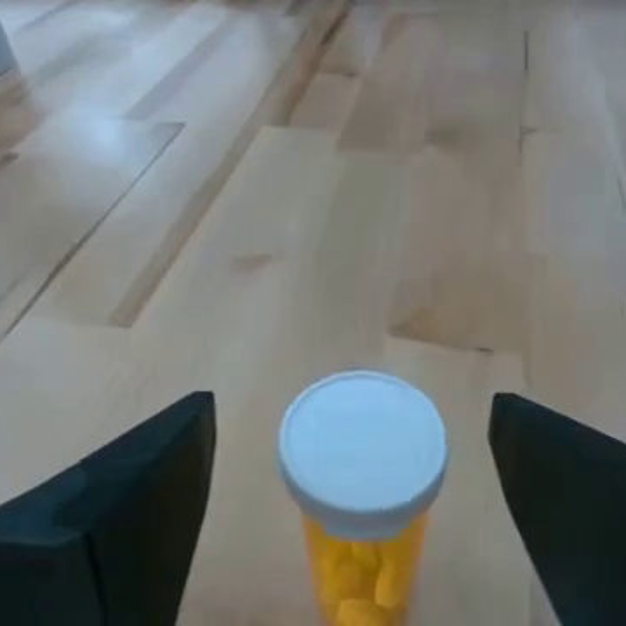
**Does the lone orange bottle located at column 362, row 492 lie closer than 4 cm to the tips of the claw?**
yes

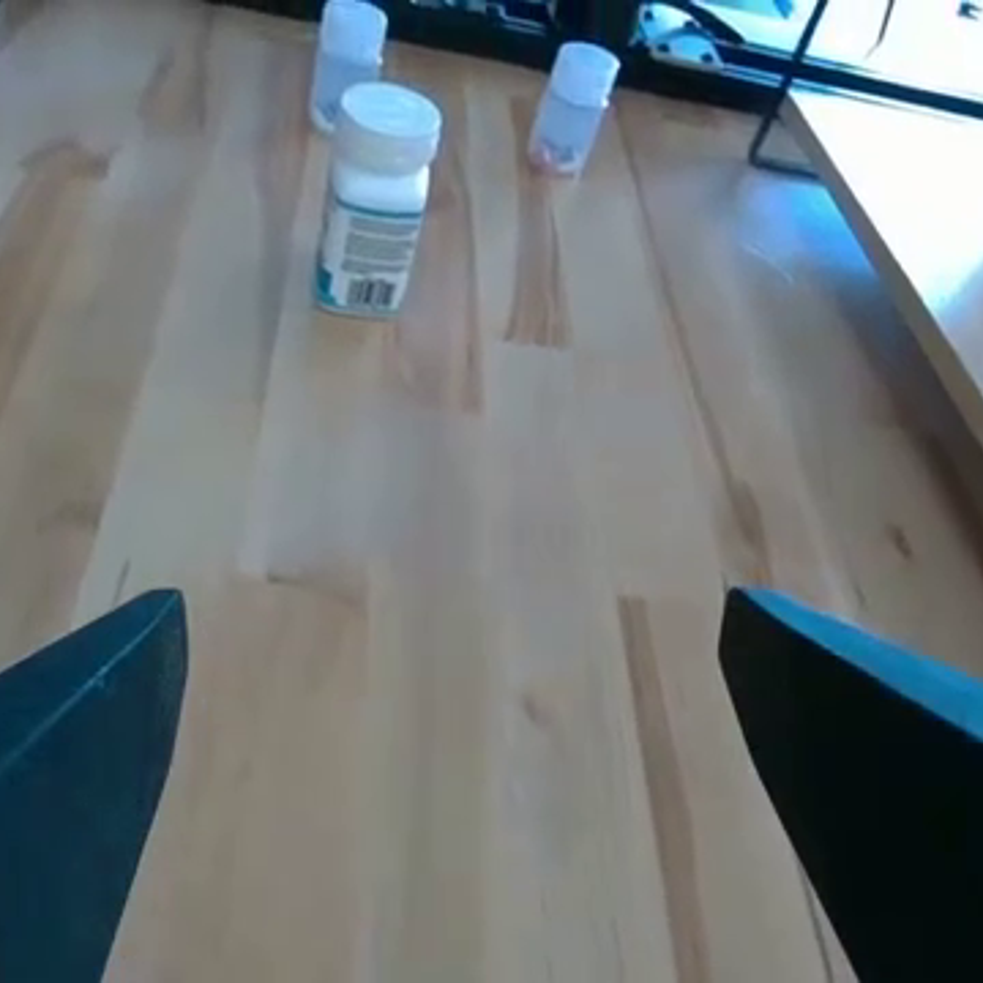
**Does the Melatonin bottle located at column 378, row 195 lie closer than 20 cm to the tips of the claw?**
no

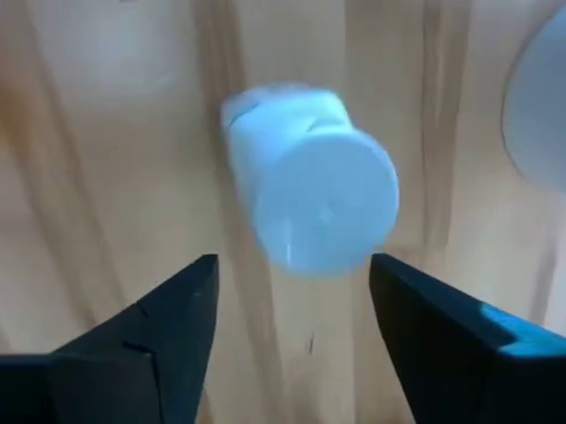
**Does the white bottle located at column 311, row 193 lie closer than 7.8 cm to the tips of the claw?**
yes

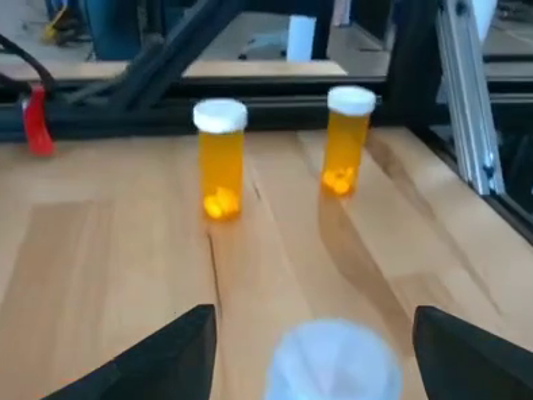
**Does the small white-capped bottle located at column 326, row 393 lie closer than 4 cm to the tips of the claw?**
yes

